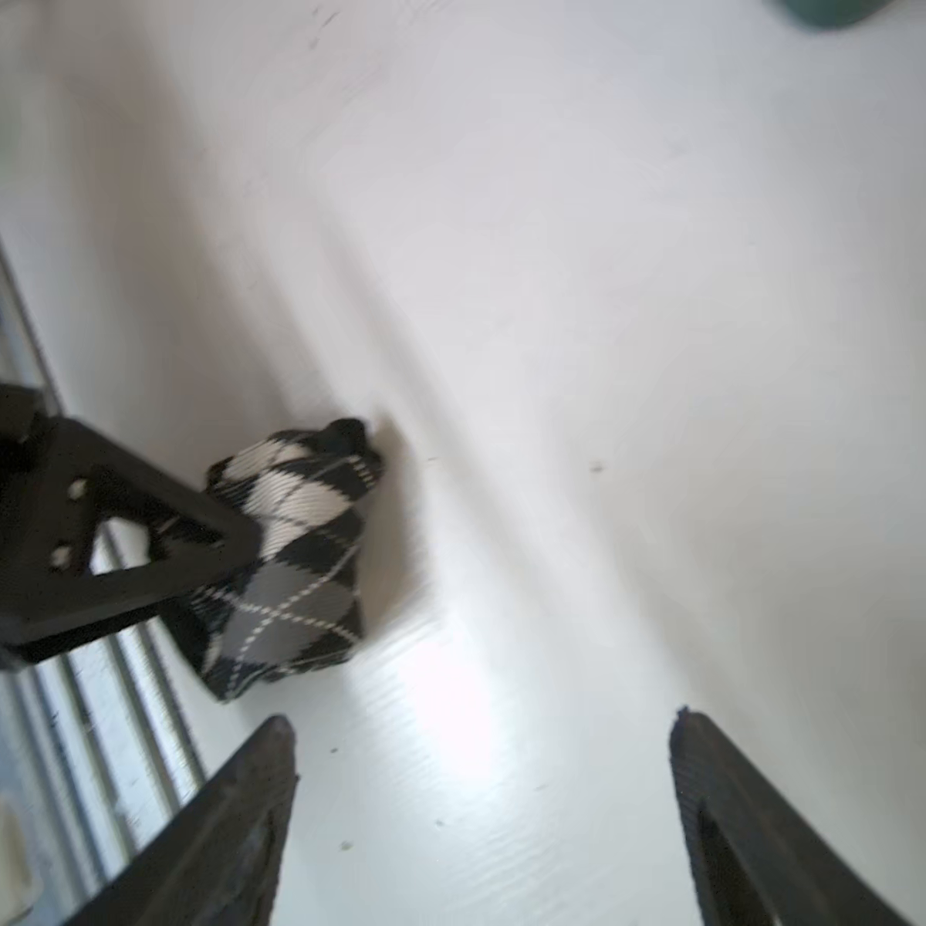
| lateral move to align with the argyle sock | left by 7 centimetres |
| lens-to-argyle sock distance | 19 centimetres |
